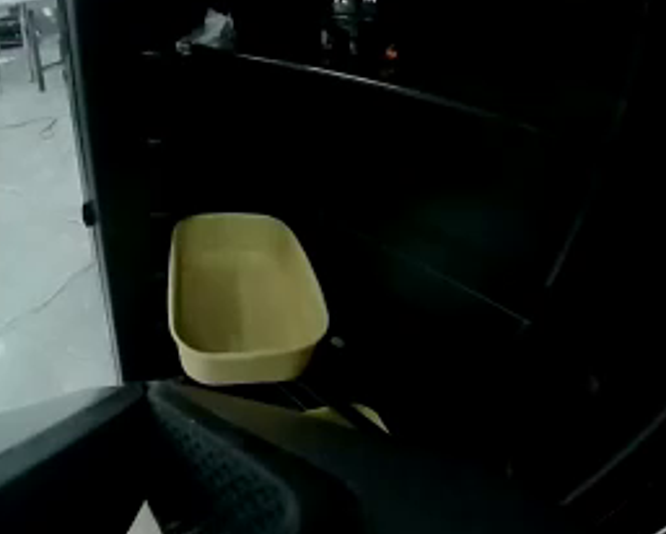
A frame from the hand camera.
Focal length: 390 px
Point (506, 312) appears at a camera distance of 0.423 meters.
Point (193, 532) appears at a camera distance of 0.088 meters.
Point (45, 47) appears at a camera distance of 2.269 meters.
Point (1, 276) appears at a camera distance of 0.808 meters.
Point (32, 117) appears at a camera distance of 1.744 meters.
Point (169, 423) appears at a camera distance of 0.091 meters.
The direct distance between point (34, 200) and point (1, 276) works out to 0.443 meters.
